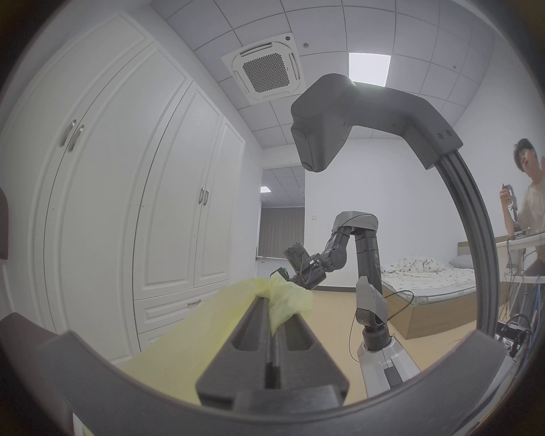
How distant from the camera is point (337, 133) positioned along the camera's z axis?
0.15m

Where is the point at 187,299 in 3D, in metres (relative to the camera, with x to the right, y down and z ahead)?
(-0.524, 0.501, 0.761)

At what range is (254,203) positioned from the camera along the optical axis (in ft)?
9.51

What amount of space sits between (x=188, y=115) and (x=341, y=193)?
2521mm

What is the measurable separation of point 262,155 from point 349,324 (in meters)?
3.39

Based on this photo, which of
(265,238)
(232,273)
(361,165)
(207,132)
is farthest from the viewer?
(265,238)

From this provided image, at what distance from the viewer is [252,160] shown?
2773mm

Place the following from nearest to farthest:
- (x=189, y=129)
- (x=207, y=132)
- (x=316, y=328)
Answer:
(x=189, y=129), (x=207, y=132), (x=316, y=328)

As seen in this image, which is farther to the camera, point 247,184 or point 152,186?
point 247,184

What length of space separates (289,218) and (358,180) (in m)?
3.49

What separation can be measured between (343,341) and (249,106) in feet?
10.70

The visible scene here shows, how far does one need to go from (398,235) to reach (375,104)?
276.2 centimetres

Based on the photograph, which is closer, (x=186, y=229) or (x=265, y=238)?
(x=186, y=229)

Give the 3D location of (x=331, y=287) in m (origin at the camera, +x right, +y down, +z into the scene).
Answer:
(1.022, 1.172, 2.280)

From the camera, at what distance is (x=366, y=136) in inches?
96.98

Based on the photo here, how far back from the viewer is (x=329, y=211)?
2.53 meters

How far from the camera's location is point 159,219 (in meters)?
0.63

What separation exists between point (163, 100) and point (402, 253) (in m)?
3.29

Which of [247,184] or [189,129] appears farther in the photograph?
[247,184]

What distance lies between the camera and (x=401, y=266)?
1.73 m

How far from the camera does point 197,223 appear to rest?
0.88 meters

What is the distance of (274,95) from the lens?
1804 mm

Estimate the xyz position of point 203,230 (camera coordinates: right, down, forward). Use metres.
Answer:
(-0.463, 0.079, 0.933)
